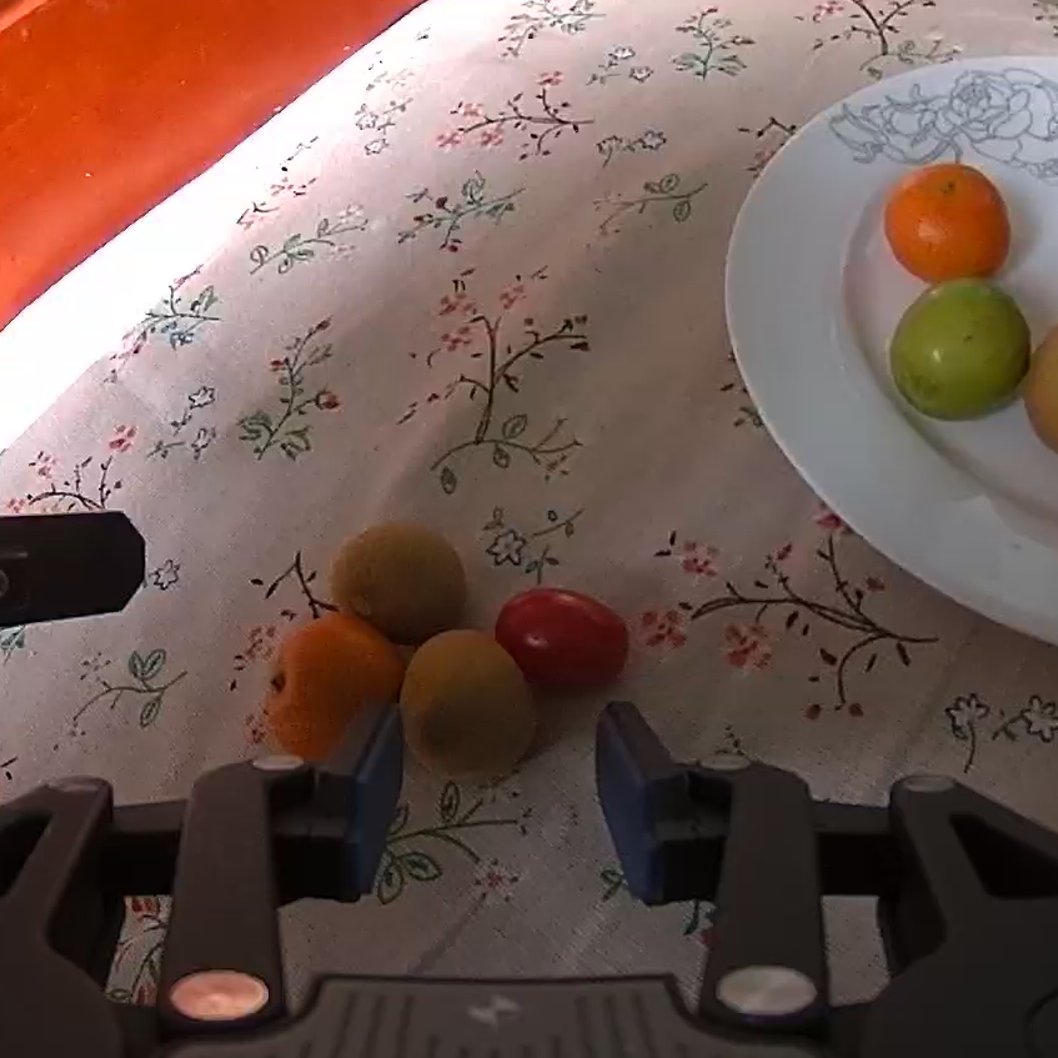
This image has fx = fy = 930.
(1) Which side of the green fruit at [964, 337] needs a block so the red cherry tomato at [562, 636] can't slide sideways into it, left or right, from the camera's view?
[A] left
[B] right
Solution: A
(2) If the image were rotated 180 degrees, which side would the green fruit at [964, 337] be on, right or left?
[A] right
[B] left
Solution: B
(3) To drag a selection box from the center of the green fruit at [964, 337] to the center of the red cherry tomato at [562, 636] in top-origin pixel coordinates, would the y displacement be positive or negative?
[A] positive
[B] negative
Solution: A
